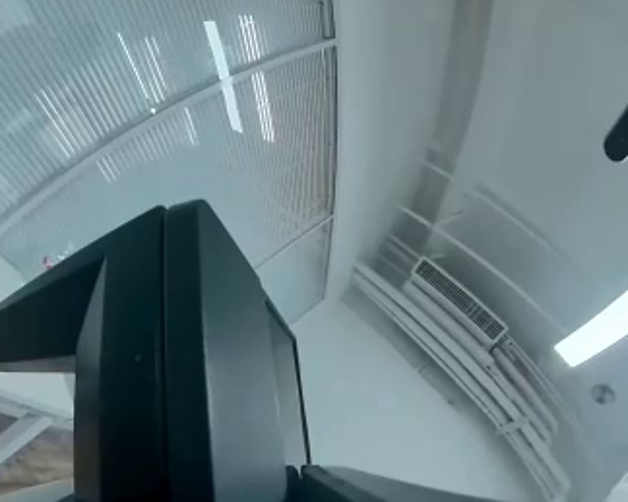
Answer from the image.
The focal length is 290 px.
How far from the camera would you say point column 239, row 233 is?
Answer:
Roughly 1.61 meters
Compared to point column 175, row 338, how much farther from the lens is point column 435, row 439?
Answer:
Roughly 2.53 meters
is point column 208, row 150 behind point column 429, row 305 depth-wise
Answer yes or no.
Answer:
No
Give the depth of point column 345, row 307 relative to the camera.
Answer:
Roughly 3.24 meters
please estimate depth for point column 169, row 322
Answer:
Roughly 0.07 meters
